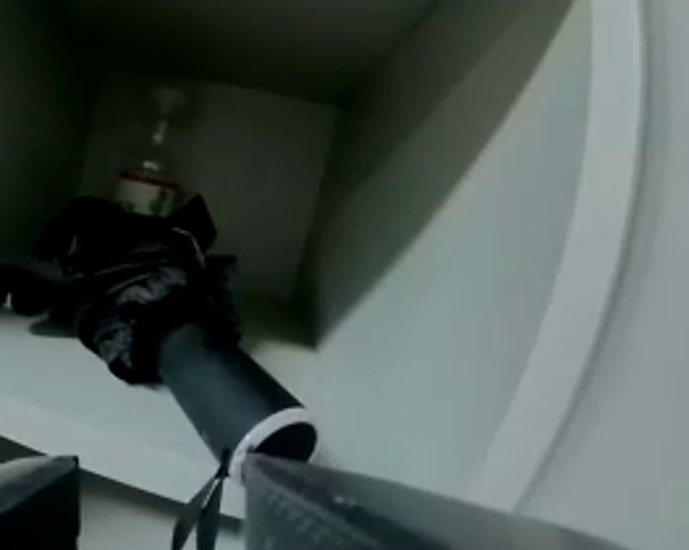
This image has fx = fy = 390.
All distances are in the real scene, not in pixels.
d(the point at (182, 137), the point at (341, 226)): 21 cm
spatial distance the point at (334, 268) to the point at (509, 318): 21 cm
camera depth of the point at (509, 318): 14 cm
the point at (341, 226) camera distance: 35 cm
